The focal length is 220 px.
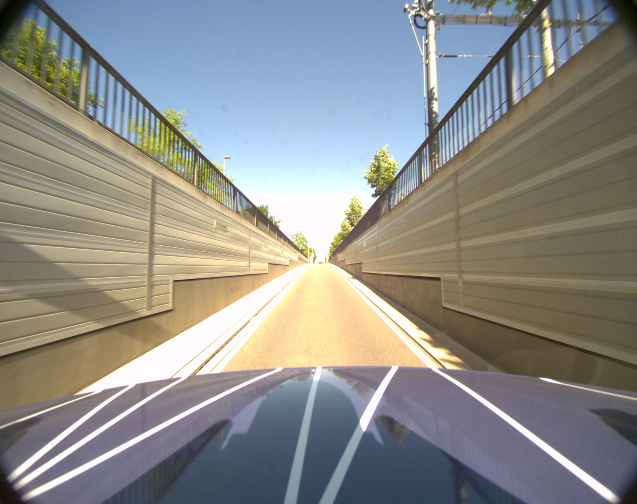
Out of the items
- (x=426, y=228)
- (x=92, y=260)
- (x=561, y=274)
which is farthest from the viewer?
(x=426, y=228)

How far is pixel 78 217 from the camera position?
253 centimetres

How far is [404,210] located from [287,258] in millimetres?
13571

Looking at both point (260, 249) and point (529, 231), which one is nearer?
point (529, 231)

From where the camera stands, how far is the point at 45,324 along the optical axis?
2.21m

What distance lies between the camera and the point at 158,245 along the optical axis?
3.79m

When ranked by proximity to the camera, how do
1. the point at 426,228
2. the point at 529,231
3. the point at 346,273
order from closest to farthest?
1. the point at 529,231
2. the point at 426,228
3. the point at 346,273

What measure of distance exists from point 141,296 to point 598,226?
518cm

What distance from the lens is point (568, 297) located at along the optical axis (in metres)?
1.90

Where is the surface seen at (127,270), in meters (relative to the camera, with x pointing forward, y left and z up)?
(3.17, 2.72, -0.23)

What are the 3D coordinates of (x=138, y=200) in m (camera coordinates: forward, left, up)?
(3.38, 2.74, 0.81)

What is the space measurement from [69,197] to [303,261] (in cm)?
3368

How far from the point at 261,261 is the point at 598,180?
9.94 m

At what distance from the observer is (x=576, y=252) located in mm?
1858

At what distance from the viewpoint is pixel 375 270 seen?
8.76 metres

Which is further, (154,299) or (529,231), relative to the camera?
(154,299)

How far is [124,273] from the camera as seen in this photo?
3.13 meters

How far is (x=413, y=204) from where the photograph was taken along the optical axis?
5.20 m

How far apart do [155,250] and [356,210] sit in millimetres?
20945

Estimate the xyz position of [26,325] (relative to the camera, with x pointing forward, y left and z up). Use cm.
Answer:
(207, 272, -65)

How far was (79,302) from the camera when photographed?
2.54 meters

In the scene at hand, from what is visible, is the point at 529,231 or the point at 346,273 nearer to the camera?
the point at 529,231

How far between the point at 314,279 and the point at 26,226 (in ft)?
41.2
